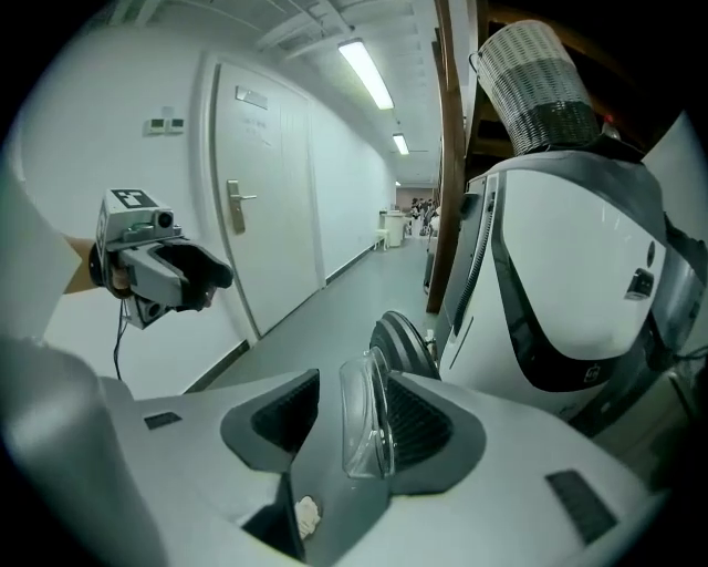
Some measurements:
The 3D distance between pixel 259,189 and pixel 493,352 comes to 1491 millimetres.
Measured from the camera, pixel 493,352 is 339 millimetres away.
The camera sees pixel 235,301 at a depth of 964 millimetres.
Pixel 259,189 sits 987 millimetres from the camera.
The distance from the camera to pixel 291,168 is 1204 millimetres.
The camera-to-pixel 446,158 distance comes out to 927 millimetres.
